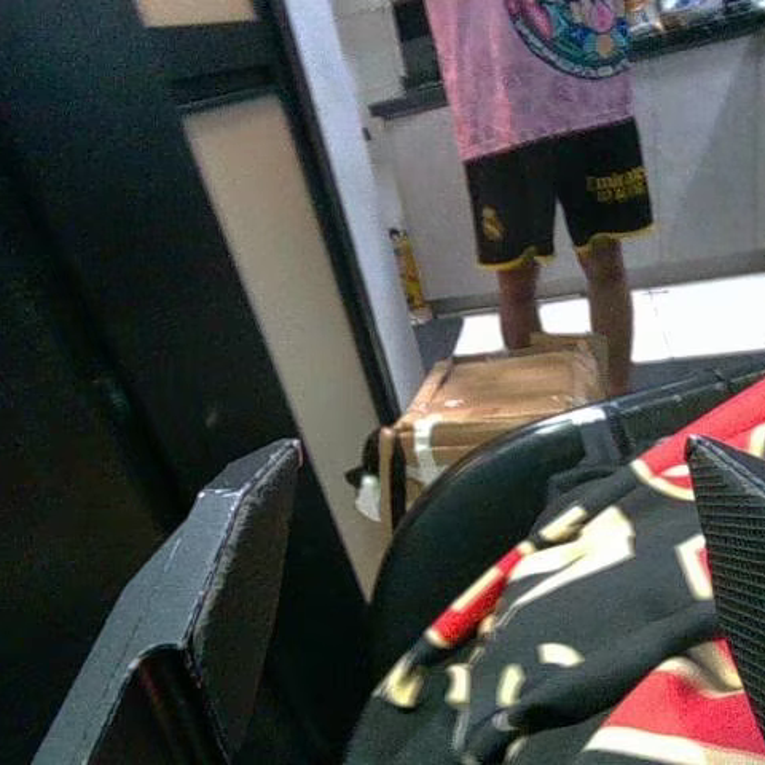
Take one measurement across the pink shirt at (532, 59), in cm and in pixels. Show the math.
Real span ~ 32.5 cm
Edge pixels: (443, 81), (626, 38)
Span in pixels = sqrt((626 - 443)**2 + (81 - 38)**2) = 188 px
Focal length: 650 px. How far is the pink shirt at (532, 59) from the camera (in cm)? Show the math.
Distance = focal length * real span / span in pixels = 650 * 32.5 / 188 = 112.4 cm
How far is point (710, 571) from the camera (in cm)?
10.4
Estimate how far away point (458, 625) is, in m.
0.28
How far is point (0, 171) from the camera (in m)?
0.18
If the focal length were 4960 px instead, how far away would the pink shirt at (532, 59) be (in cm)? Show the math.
Distance = focal length * real span / span in pixels = 4960 * 32.5 / 188 = 857.4 cm
